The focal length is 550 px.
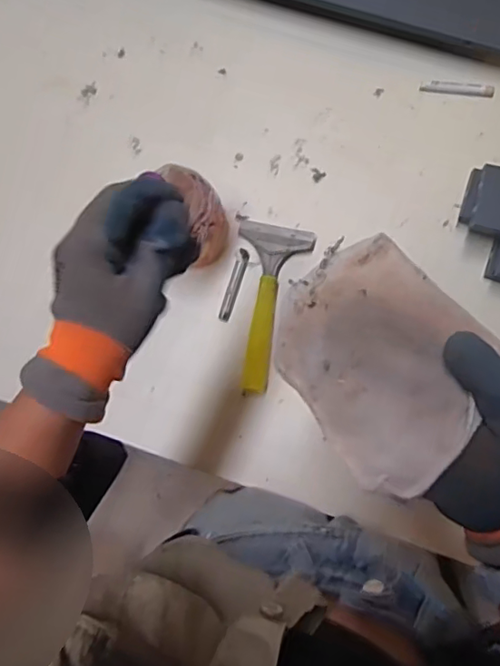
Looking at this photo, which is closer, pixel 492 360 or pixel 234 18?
pixel 492 360

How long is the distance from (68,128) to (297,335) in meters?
0.561

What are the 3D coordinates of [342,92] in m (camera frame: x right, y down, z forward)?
(0.129, -0.336, 0.723)

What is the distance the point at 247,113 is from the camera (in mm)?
739

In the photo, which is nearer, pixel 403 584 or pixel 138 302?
pixel 138 302

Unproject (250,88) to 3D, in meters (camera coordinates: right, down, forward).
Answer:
(0.001, -0.345, 0.742)

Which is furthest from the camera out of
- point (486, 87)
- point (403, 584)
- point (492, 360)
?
point (486, 87)

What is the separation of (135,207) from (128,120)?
0.483 meters

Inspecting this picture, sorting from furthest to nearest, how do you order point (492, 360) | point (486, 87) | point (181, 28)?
point (181, 28) → point (486, 87) → point (492, 360)

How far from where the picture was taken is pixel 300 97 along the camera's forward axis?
28.64 inches

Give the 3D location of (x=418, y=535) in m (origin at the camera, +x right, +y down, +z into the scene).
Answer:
(0.206, 0.243, 0.672)

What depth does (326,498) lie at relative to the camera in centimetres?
69.7

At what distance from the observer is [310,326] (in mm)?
368

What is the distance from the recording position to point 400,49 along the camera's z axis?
728 mm

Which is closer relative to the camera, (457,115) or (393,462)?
(393,462)

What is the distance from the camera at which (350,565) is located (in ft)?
1.488

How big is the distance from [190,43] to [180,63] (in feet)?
0.113

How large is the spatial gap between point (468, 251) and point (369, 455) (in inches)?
17.08

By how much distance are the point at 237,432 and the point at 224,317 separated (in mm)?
144

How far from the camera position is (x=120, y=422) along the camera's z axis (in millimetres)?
688

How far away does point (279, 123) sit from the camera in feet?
2.387

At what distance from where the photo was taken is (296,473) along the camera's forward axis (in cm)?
69.4

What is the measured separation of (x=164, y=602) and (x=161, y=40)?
73.0 centimetres
